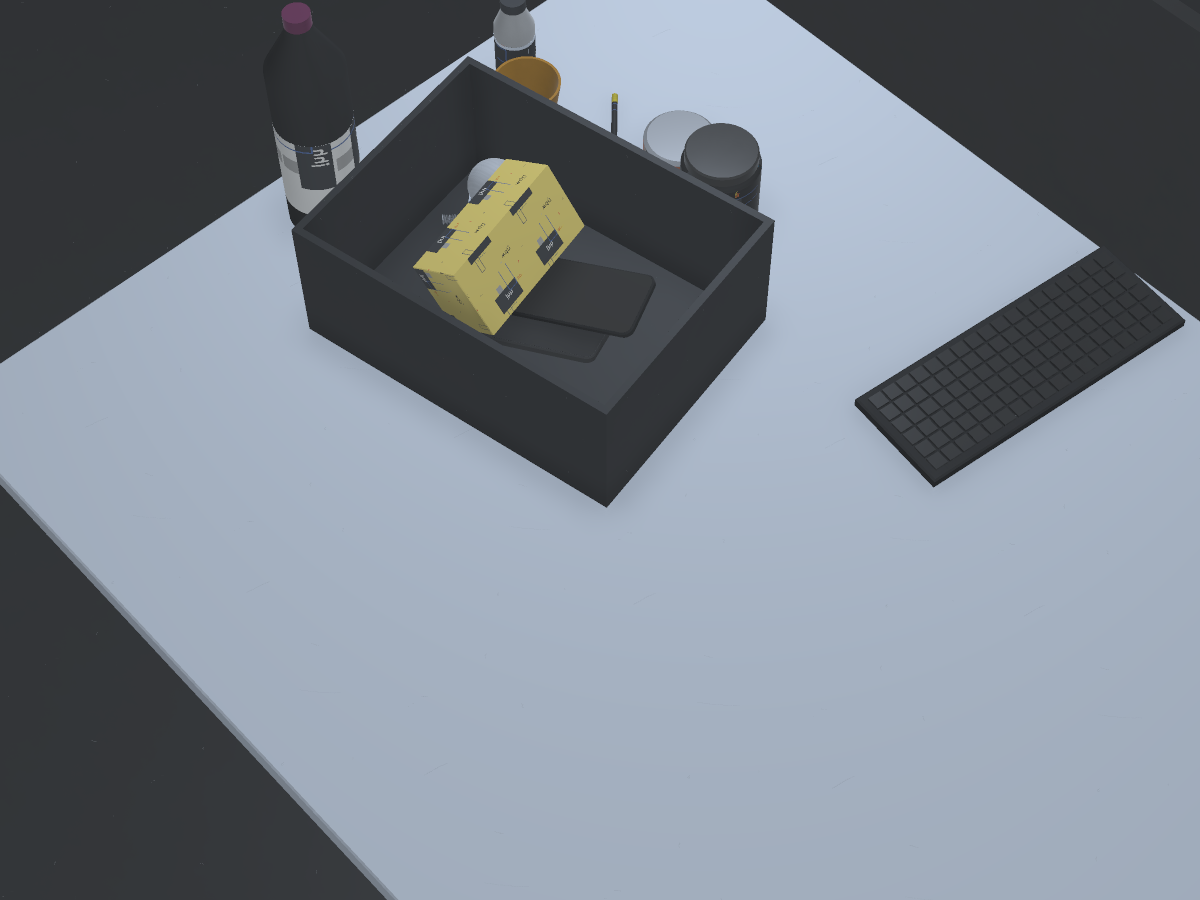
Q1. Q: distance between the spot at pixel x=593, y=48 and the box @ x=500, y=245?
A1. 1.7 feet.

Q2. Work out how far the keyboard @ x=1018, y=365 is from the spot at pixel x=378, y=281.
A2. 2.3 feet.

Q3. Less than 11 feet from the camera: is that where the keyboard @ x=1018, y=365 is? (Y/N)
A3. Y.

Q4. What's the range from the camera to the bottle @ x=309, y=111?
A4. 7.8 feet.

